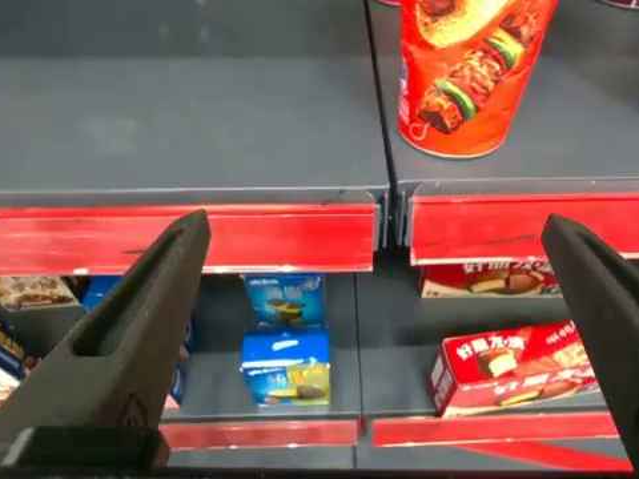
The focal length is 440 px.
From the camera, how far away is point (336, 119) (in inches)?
11.18

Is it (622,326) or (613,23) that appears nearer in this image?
(622,326)

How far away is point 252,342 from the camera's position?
50.9cm

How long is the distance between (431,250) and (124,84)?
0.242m

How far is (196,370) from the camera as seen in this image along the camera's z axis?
621mm

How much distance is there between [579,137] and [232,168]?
0.213 m

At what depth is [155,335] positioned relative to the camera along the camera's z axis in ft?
0.293

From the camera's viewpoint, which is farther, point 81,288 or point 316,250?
point 81,288

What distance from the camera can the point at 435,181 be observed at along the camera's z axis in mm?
244

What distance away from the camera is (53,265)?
26.8 cm

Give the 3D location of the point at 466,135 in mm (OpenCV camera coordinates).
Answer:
(83, -59, 240)

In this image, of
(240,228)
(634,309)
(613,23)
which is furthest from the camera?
(613,23)

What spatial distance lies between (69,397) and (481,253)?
227mm

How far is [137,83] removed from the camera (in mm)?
317

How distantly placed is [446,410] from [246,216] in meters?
0.435

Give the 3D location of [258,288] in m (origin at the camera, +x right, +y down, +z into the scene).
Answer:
(-0.079, 0.064, 0.586)

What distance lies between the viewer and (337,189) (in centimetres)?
24.7
